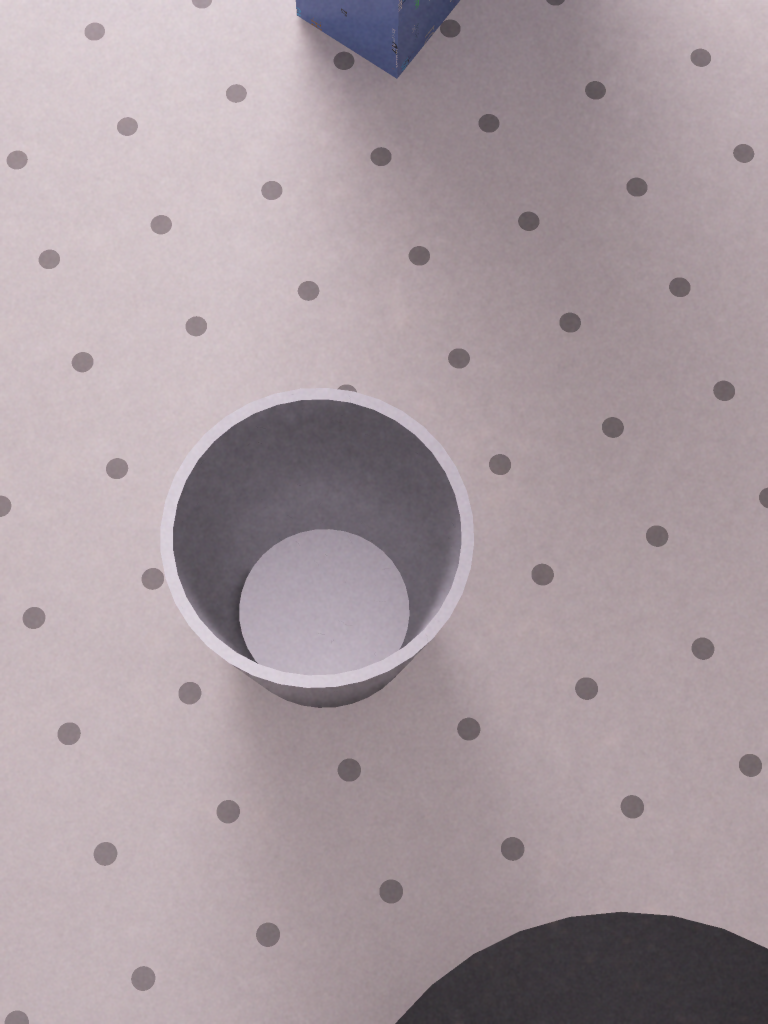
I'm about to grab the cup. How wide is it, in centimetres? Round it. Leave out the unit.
8
